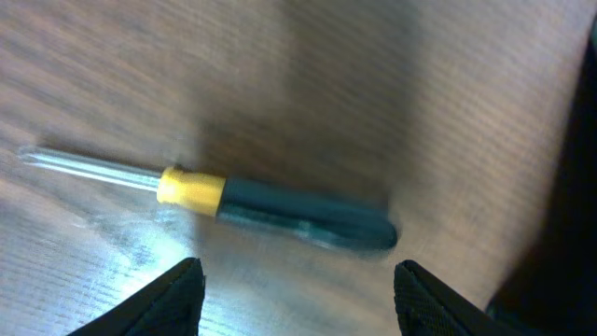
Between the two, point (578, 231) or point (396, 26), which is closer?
point (396, 26)

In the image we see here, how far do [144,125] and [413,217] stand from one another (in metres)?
0.129

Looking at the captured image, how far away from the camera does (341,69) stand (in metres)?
0.139

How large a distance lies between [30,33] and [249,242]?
11.7 centimetres

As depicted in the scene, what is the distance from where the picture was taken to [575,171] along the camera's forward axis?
16.7 centimetres

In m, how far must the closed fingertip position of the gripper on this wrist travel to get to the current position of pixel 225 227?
0.048

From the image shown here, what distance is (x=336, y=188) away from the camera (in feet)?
0.459

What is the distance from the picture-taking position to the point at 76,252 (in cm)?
12.0

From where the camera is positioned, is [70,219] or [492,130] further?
[492,130]

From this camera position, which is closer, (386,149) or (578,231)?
(386,149)

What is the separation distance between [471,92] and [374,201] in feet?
0.246

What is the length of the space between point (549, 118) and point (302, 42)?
0.459 ft

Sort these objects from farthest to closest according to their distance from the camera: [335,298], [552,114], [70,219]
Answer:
[552,114] > [335,298] > [70,219]

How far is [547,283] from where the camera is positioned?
166mm

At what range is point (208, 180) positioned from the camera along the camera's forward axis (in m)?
0.119

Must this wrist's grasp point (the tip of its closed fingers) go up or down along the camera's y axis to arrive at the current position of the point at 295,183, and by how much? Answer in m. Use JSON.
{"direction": "up", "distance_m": 0.027}

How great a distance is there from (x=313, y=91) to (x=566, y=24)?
0.479 feet

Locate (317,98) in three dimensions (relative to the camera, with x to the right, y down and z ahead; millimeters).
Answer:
(8, -32, 137)

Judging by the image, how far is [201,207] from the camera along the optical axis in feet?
0.389

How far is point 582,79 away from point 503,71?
2.02 inches

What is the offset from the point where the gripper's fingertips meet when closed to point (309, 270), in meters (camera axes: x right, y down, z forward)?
(0.005, 0.013, 0.043)

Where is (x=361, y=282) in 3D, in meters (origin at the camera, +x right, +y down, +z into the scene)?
(0.029, 0.054, 0.144)

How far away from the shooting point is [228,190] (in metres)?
0.116

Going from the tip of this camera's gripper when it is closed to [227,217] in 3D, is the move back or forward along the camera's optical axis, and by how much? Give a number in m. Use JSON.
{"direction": "forward", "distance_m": 0.023}

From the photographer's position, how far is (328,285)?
0.141 meters

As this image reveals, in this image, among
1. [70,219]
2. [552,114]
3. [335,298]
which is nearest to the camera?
[70,219]

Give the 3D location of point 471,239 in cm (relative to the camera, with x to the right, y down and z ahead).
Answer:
(8.8, 3.6, 15.5)
